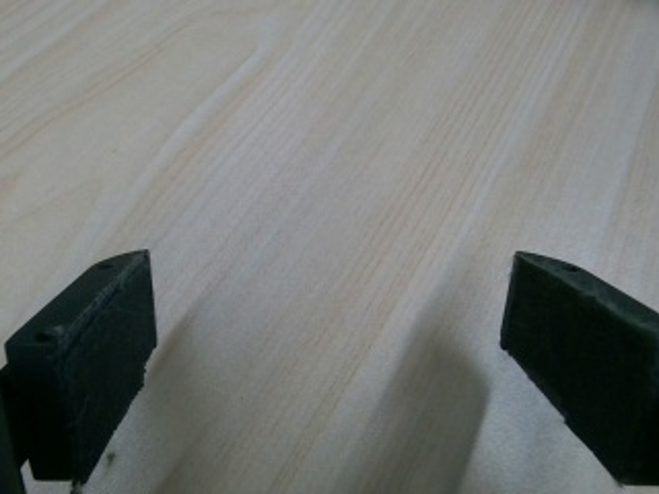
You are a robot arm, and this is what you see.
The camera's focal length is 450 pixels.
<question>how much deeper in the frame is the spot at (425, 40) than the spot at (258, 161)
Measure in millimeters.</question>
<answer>The extra depth of the spot at (425, 40) over the spot at (258, 161) is 31 mm.</answer>
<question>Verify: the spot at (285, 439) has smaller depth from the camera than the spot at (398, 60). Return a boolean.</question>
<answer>True</answer>
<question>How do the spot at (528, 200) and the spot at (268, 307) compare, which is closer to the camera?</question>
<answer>Between the spot at (528, 200) and the spot at (268, 307), the lens is nearest to the spot at (268, 307).</answer>
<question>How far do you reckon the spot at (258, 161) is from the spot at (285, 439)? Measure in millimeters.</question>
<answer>The real-world distance between the spot at (258, 161) and the spot at (285, 439) is approximately 76 mm.</answer>
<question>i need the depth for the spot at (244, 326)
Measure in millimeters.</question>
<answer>By my estimate, the spot at (244, 326) is 109 mm from the camera.</answer>
